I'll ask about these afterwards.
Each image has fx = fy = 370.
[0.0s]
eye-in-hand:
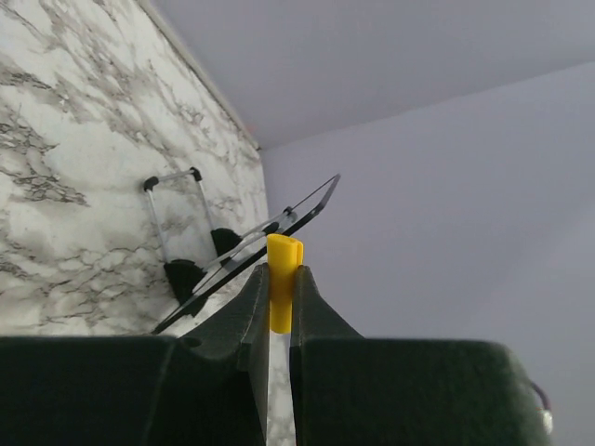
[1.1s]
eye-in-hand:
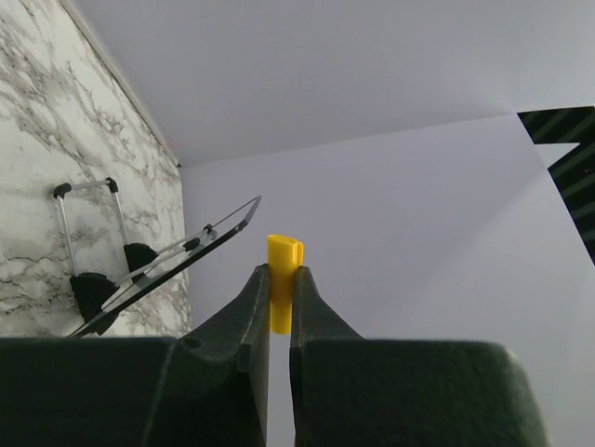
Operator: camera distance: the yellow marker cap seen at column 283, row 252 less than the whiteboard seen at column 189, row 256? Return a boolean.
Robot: true
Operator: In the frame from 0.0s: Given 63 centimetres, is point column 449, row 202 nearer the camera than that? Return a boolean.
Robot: false
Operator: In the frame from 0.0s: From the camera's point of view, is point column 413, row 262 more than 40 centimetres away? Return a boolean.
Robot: true
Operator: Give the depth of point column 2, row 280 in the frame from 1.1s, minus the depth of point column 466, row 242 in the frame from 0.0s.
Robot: -48.6 centimetres
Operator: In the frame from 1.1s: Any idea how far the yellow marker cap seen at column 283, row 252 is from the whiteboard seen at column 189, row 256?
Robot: 19.4 centimetres
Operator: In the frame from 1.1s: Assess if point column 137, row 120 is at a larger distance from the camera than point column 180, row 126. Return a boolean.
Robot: false
